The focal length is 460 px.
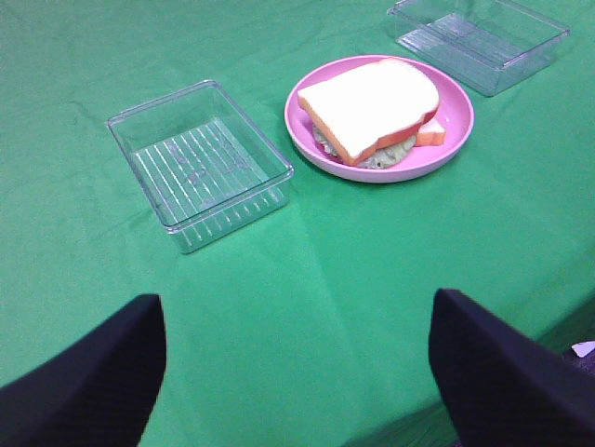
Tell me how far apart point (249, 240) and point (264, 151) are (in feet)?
0.316

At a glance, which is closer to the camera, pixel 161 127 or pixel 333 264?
pixel 333 264

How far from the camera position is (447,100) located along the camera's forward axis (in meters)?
0.544

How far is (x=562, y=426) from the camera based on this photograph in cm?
6.6

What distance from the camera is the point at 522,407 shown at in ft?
0.256

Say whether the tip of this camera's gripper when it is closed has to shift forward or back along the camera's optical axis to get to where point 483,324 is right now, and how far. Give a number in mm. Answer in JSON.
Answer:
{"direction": "back", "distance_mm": 24}

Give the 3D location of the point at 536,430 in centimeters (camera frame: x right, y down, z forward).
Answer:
(3.8, 3.6, 7.3)

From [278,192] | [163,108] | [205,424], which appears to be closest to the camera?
[205,424]

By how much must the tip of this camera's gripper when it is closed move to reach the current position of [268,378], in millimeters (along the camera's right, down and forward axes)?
(-21, 105, 239)

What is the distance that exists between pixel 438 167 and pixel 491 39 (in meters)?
0.292

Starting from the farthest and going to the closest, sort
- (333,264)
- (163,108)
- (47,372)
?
(163,108) → (333,264) → (47,372)

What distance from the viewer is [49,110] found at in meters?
0.606

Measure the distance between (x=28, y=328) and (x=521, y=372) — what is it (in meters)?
0.426

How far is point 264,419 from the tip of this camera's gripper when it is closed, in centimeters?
25.5

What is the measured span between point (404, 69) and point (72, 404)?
506mm

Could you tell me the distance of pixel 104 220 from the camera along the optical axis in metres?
0.476

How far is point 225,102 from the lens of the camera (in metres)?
0.530

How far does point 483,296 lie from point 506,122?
240mm

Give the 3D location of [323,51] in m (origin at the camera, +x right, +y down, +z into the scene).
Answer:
(0.039, -0.218, 0.662)

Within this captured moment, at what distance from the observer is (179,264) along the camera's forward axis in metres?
0.433

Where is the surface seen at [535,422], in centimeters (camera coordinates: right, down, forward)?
(3.8, 3.5, 7.4)

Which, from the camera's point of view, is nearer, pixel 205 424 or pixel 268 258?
pixel 205 424

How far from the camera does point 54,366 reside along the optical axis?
0.083m

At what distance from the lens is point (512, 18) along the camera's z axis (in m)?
0.645

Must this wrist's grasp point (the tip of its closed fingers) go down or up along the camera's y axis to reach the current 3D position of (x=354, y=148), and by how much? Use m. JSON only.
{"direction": "up", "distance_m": 0.087}

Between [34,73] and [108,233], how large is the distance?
35.1 centimetres
